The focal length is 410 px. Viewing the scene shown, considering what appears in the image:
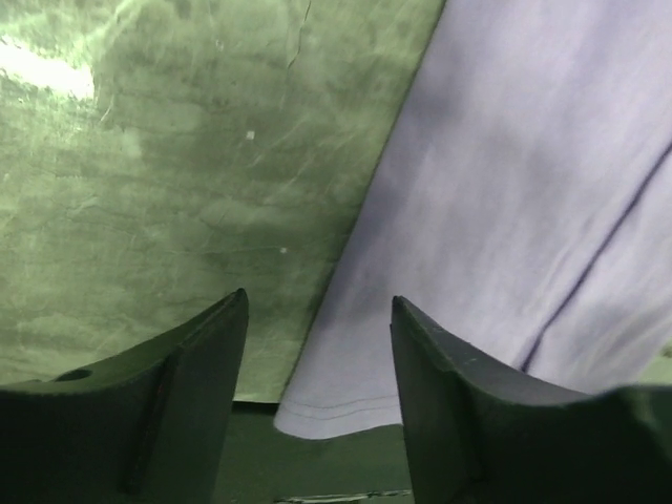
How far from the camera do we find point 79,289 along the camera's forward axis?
0.138 meters

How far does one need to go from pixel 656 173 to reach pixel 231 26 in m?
0.194

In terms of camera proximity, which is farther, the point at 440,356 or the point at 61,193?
the point at 61,193

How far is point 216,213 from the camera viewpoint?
13.8 centimetres

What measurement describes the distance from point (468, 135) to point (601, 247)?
0.108 meters

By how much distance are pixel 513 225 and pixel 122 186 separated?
153 millimetres

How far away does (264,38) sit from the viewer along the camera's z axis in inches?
4.50

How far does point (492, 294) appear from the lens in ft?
0.651

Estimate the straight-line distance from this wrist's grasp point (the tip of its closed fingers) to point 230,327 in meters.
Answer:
0.035

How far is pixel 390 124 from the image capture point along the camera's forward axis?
0.456 feet

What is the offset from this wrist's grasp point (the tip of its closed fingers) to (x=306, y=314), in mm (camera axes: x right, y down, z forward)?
(-6, 7, 23)

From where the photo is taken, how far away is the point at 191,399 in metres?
0.094

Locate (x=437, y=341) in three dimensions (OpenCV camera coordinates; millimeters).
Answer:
(25, 21, 99)

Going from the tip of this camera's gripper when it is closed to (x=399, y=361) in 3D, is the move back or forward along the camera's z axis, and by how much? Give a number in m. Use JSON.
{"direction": "back", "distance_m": 0.020}

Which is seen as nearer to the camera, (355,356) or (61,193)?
(61,193)

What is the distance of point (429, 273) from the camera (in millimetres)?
179

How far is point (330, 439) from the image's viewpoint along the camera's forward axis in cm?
22.0

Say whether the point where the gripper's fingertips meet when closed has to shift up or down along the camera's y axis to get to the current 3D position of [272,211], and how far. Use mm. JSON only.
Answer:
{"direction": "up", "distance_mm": 33}

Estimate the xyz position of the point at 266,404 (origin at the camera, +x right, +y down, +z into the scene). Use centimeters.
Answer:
(-3.2, 7.1, 19.4)

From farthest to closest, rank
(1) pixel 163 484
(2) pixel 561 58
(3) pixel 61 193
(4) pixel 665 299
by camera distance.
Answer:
(4) pixel 665 299, (2) pixel 561 58, (3) pixel 61 193, (1) pixel 163 484

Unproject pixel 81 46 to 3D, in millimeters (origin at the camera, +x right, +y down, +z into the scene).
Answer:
(-65, -53, 104)

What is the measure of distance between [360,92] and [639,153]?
134 mm

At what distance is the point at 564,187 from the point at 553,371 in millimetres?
133

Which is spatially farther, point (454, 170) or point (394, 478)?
point (394, 478)

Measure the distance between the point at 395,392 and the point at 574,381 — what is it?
137mm

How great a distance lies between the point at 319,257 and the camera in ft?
0.523

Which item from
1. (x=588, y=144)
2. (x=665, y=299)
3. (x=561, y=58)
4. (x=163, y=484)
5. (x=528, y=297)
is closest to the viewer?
(x=163, y=484)
